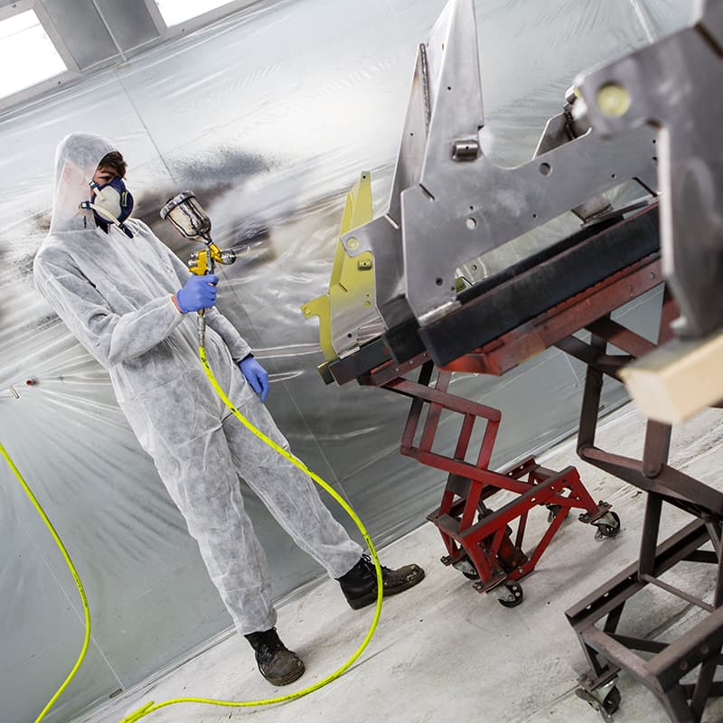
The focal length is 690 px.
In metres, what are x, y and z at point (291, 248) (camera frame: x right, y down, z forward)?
(-0.29, -0.47, 2.85)

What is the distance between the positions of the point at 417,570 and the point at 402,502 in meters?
0.55

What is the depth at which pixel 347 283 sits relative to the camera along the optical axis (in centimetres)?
208

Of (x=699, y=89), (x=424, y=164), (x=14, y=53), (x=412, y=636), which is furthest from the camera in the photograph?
(x=14, y=53)

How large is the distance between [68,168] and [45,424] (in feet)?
3.52

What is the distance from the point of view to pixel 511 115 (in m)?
3.07

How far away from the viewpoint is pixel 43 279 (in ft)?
6.97

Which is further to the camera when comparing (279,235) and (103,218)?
(279,235)

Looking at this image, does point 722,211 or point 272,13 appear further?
point 272,13

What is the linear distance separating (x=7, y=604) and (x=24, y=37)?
2194 millimetres

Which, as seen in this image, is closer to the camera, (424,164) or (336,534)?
(424,164)

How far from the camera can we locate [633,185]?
332 centimetres

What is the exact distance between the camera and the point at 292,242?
2.85m

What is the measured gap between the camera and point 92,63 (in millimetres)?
2666

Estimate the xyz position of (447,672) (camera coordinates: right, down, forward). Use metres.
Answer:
(0.23, 0.82, 1.81)

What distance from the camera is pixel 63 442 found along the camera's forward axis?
2.72 metres

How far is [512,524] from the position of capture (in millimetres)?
2543

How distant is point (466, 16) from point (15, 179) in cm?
201

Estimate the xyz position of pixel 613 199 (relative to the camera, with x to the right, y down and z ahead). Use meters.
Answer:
(1.16, -0.75, 3.18)

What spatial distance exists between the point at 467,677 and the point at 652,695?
1.58 ft

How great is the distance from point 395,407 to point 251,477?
82 centimetres

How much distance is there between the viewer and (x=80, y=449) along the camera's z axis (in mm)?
2740

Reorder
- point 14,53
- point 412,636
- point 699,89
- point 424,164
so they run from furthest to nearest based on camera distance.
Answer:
1. point 14,53
2. point 412,636
3. point 424,164
4. point 699,89
